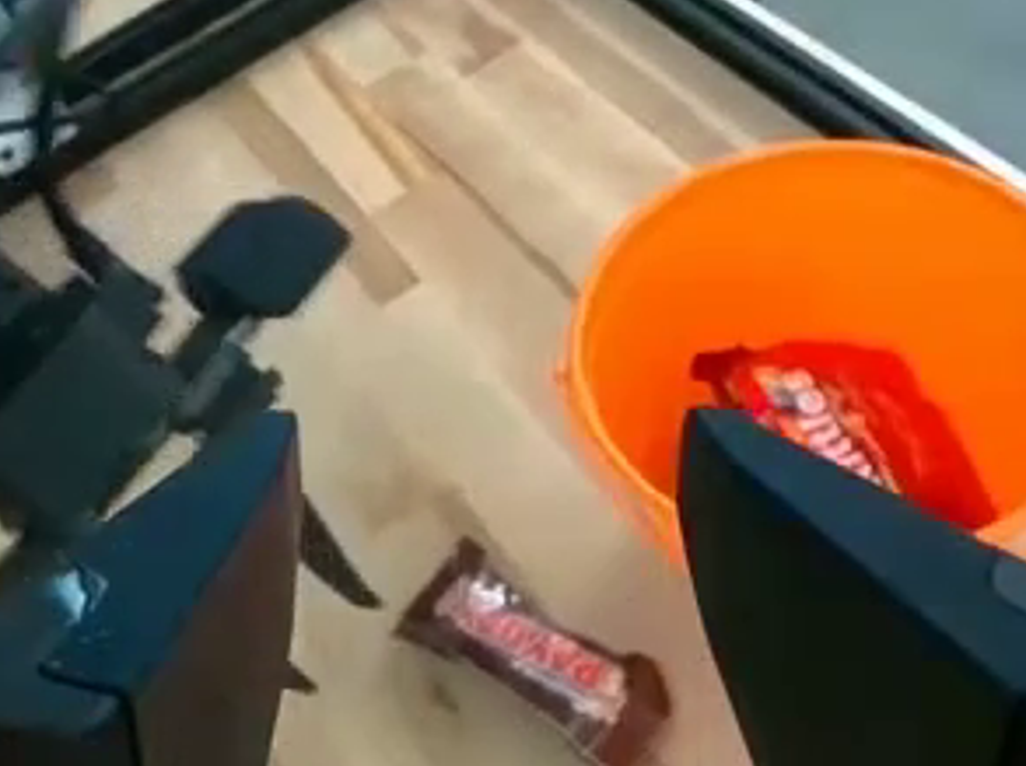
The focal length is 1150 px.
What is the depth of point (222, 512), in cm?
8.1
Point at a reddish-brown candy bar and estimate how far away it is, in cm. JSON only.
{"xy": [474, 620], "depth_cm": 39.3}
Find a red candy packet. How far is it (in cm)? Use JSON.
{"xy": [831, 393], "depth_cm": 38.3}
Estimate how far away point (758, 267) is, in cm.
38.9
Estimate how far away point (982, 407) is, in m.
0.376
